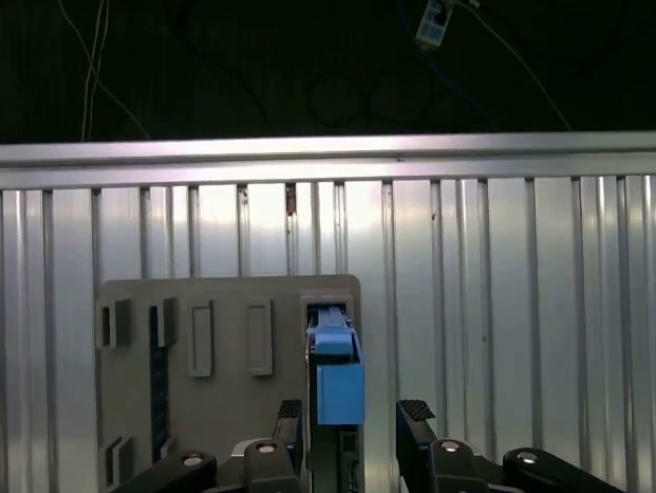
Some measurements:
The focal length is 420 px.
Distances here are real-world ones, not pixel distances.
how far away is pixel x=485, y=160 from pixel x=191, y=80
=> 1.034 meters
For this image, is pixel x=525, y=383 less than 0.16 meters away from the camera? True or false?
=> false
Of pixel x=454, y=23 and pixel x=444, y=208, which is a longer way from the camera?
=> pixel x=454, y=23
is pixel x=464, y=291 more distant from the lens than pixel x=191, y=80
True or false?
=> false
